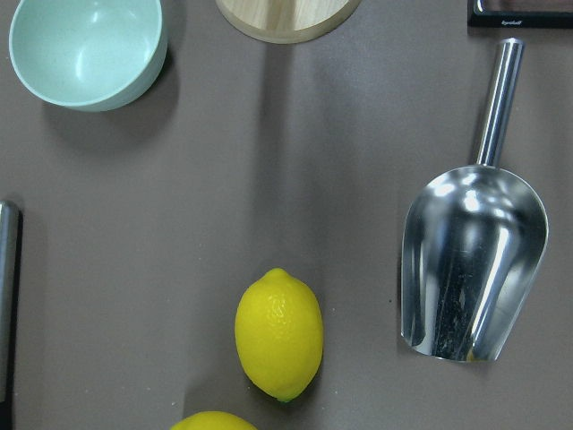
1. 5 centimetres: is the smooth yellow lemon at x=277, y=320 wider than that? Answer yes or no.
Yes
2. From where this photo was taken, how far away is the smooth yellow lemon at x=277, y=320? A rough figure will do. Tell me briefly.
Roughly 28 centimetres from the viewpoint.
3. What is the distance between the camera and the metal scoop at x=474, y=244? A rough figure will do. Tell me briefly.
The camera is 31 centimetres from the metal scoop at x=474, y=244.
